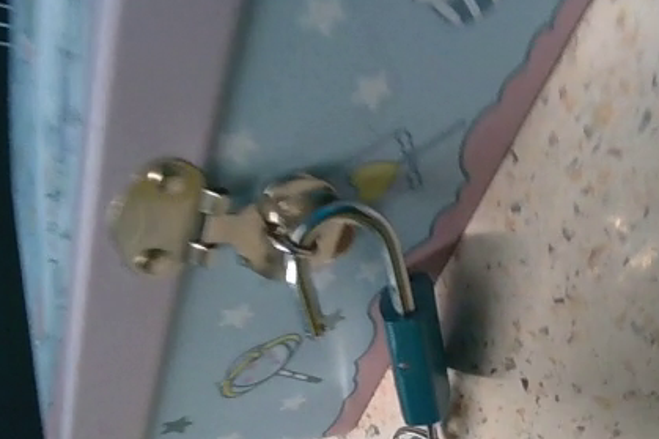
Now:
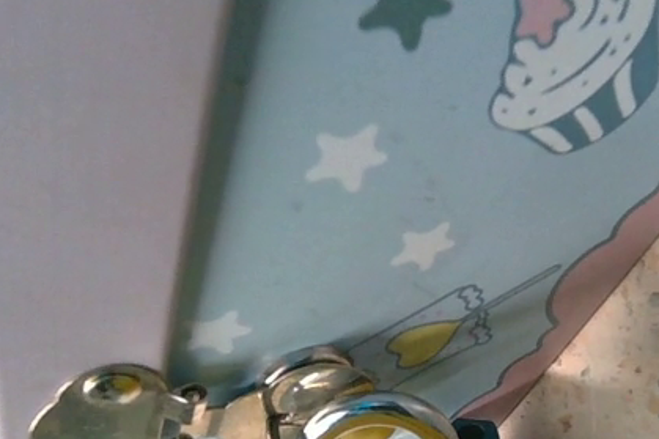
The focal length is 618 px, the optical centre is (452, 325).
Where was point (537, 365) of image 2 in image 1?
[457, 222]
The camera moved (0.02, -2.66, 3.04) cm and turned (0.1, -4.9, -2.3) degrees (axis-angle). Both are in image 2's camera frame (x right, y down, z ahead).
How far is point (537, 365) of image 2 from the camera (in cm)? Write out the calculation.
Same point in image 1: (457, 222)
Lens distortion: small
With the camera's turn undone = (457, 222) rotated by (-0.1, 4.9, 2.3) degrees = (514, 224)
Shift in y = 224 - 365 = -141 px
Pixels from centre = 224 - 325 = -101 px
Depth = (focal length * move down - pixels from centre * move ahead) / shift = (618 * (-2.66) - (-101) * 3.04) / (-141) = (-1643.88 - (-307.04)) / (-141) = -1336.84 / (-141) = 9.5 cm
